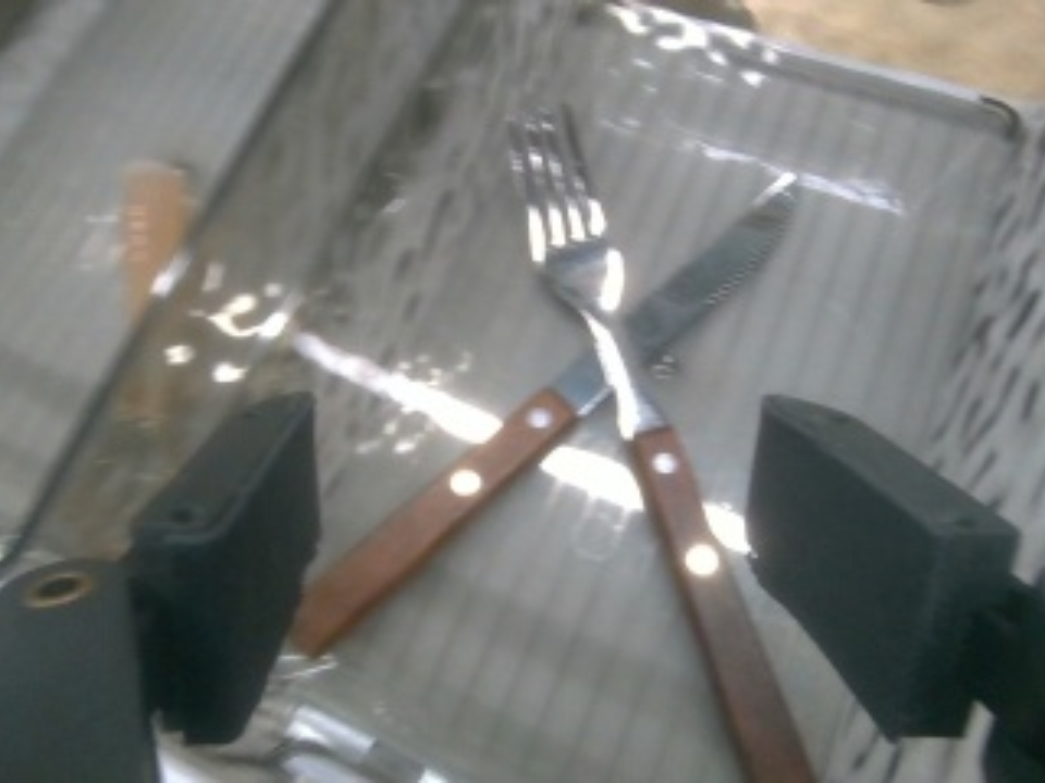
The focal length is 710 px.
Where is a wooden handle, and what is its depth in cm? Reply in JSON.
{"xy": [390, 556], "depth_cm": 19.5}
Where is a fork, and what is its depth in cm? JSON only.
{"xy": [573, 252], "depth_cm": 22.7}
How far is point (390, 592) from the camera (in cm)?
19.6
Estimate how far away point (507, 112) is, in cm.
22.3
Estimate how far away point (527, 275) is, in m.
0.227
